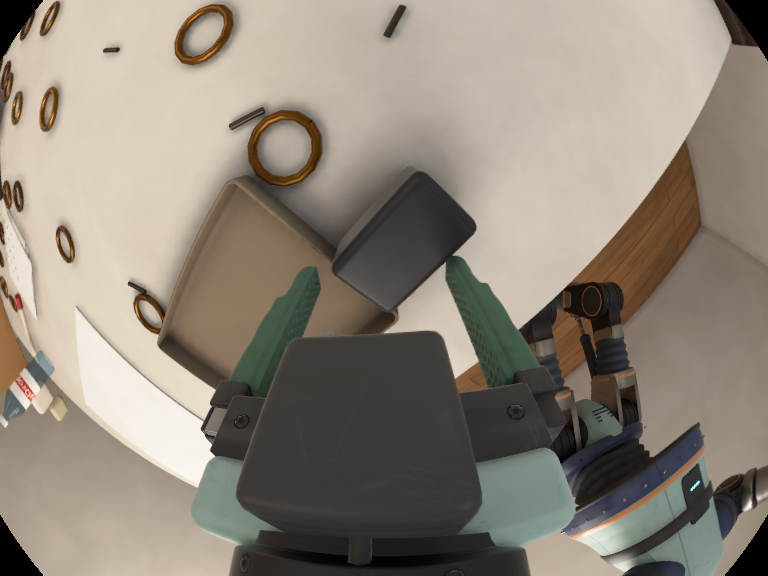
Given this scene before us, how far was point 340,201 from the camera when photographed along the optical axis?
7.13 inches

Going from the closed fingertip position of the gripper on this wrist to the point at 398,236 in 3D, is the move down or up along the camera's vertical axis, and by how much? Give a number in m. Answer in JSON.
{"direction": "up", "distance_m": 0.018}

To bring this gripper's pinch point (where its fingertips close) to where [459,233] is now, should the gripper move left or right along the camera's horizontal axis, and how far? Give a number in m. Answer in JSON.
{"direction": "right", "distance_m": 0.043}

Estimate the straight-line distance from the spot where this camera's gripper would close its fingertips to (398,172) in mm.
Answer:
70

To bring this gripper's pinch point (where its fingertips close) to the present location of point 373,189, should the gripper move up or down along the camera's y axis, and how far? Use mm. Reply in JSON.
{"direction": "up", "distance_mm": 59}

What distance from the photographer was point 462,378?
136.4 centimetres

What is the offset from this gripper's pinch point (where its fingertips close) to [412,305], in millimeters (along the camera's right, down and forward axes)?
(26, 24, 58)

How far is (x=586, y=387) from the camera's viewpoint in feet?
4.176

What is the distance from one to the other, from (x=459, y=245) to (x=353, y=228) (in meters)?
0.071

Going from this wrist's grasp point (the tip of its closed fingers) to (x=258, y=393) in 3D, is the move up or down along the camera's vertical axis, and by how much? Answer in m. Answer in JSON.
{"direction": "down", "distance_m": 0.045}

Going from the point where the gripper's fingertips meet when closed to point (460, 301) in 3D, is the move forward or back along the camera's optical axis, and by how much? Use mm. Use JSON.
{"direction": "back", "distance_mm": 35}

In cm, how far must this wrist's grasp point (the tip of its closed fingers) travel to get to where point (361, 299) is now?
5.6

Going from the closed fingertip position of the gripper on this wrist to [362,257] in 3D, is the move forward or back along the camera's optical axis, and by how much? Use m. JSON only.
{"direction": "back", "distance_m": 0.019}

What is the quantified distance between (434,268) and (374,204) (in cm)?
5.7

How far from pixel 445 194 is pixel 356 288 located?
0.244 feet

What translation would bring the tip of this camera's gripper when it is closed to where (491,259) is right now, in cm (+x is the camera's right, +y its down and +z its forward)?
(8.9, -1.4, 3.8)

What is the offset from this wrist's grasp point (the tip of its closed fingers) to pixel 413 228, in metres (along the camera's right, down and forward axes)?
(0.017, -0.022, -0.027)

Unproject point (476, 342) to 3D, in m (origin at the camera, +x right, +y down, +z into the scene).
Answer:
(0.039, 0.023, 0.108)

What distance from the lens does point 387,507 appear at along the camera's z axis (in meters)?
0.023

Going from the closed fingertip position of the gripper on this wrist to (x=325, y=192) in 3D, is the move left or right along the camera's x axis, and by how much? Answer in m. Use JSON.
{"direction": "left", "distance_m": 0.040}
